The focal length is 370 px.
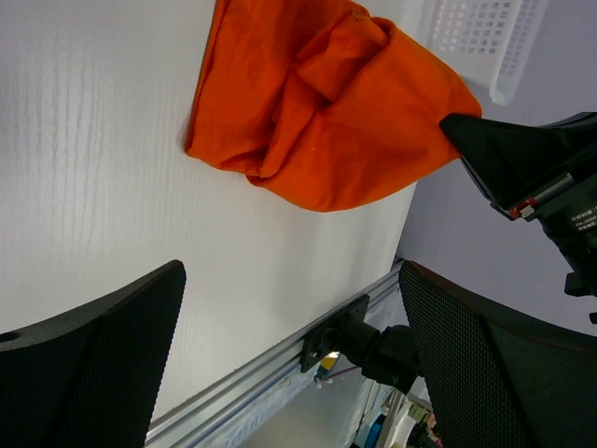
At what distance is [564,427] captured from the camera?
2.54 inches

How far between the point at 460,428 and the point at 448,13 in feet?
1.844

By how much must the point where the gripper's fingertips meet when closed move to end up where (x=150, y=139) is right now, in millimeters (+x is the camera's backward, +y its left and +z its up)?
(-79, 90, 72)

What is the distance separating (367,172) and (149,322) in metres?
0.244

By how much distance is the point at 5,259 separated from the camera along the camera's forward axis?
0.611 ft

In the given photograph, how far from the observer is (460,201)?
76.7cm

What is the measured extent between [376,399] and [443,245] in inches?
23.12

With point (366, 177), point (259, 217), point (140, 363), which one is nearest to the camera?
point (140, 363)

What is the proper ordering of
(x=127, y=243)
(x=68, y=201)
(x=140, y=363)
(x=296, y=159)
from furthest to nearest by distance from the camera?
1. (x=296, y=159)
2. (x=127, y=243)
3. (x=68, y=201)
4. (x=140, y=363)

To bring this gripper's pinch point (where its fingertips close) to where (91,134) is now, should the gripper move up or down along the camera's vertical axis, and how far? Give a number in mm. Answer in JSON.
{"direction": "up", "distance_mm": 68}

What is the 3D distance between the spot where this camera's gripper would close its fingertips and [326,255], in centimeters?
34.2

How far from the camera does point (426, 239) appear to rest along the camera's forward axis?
0.822m

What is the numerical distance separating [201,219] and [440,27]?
0.454m

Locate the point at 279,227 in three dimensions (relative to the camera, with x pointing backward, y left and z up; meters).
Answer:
(-0.378, 0.021, -0.001)

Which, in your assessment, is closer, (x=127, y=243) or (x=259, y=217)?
(x=127, y=243)

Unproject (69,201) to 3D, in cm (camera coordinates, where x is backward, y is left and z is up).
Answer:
(-20.2, 12.8, 1.4)

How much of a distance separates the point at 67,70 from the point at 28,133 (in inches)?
1.44

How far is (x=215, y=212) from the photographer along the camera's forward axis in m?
0.297

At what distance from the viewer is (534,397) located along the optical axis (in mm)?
69

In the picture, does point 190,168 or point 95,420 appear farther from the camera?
point 190,168

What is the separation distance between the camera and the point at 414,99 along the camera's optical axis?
267 millimetres

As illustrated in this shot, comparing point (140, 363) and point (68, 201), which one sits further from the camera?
point (68, 201)

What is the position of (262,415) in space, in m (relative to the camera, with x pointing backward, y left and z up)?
(-0.497, 0.050, -0.259)

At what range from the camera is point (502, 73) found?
65.7 centimetres

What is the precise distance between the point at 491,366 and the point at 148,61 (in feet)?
0.732

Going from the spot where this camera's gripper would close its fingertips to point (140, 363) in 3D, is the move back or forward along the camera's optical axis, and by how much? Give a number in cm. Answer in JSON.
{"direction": "back", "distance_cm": 4.1}

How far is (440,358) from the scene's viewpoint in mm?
113
